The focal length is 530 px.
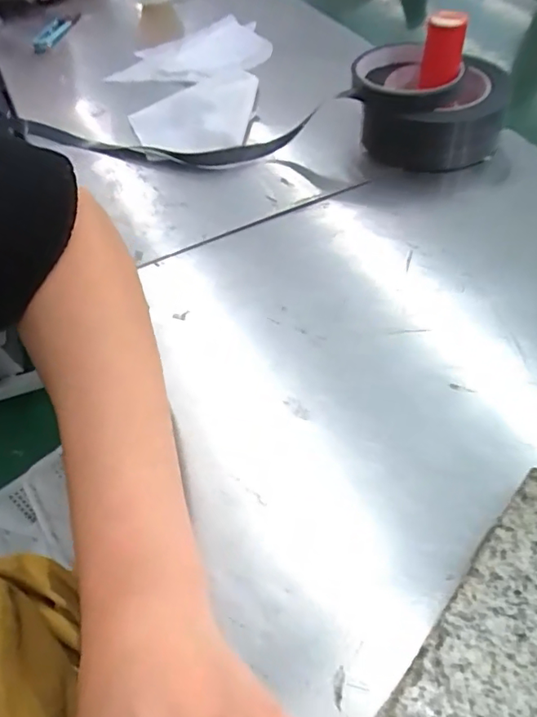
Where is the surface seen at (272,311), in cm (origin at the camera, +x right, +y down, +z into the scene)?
(0.4, -5.0, 56.9)

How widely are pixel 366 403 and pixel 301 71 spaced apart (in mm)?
376

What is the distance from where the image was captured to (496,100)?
42.5cm

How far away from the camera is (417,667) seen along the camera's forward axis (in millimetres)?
215

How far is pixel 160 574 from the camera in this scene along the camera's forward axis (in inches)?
8.03

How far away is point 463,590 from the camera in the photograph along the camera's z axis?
0.231m

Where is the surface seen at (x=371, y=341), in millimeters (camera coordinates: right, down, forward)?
(111, -18, 570)

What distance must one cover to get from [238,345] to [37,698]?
1.325 feet

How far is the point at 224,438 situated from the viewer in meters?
0.692

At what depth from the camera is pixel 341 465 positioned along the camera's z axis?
0.668m

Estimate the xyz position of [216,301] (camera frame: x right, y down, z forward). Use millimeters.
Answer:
(-56, -62, 578)

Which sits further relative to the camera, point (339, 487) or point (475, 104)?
point (339, 487)

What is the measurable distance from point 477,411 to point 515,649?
0.392m

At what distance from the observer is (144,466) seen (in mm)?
228

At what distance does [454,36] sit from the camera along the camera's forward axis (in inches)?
17.05

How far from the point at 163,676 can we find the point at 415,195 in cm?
39.0

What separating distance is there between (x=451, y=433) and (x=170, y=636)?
48.1cm

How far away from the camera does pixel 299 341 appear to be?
23.46 inches

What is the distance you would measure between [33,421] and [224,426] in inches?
28.04

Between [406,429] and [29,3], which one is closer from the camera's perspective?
[406,429]

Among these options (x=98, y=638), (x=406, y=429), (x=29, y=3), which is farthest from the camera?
(x=29, y=3)

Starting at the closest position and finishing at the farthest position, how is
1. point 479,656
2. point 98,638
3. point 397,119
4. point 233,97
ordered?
point 98,638 → point 479,656 → point 397,119 → point 233,97
